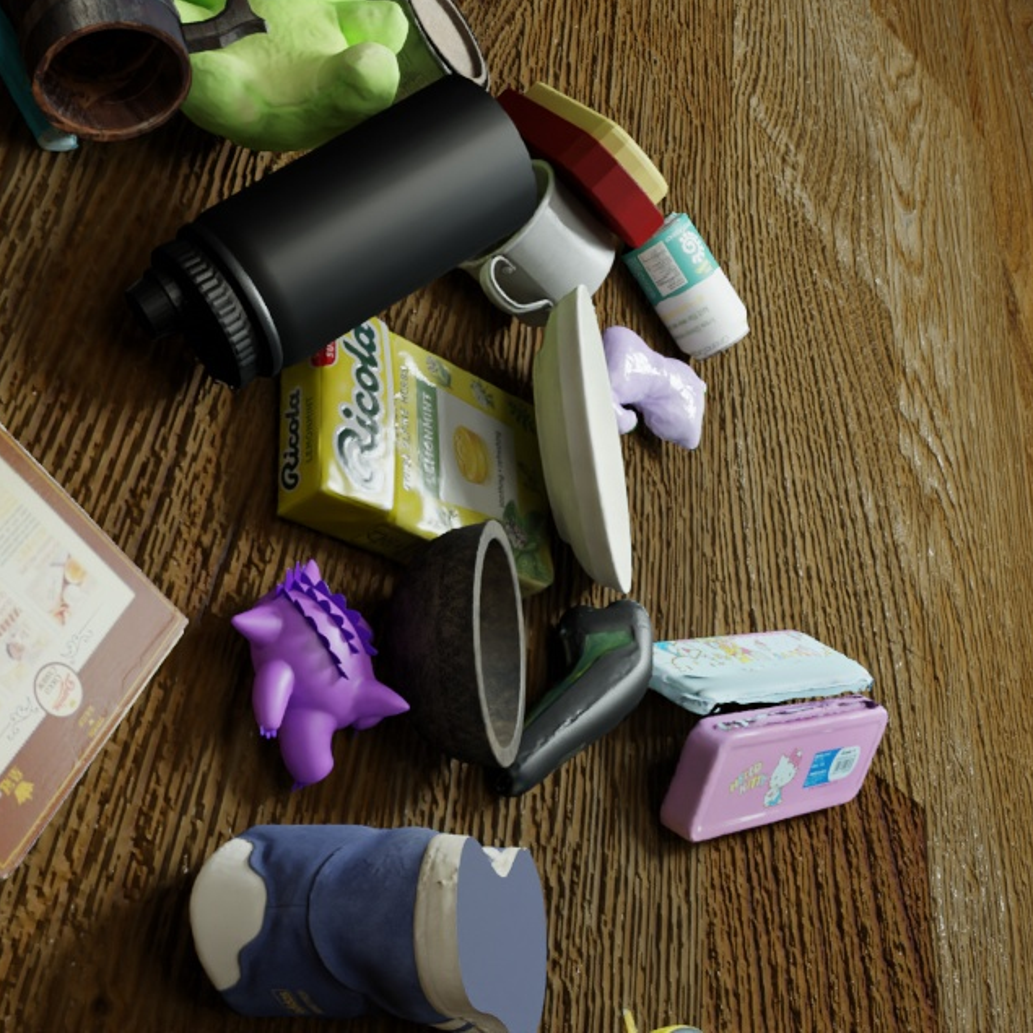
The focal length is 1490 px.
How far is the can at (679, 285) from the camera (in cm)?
108.2
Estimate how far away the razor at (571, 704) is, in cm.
82.3
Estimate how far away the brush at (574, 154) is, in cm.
95.8
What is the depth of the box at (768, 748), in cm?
94.6
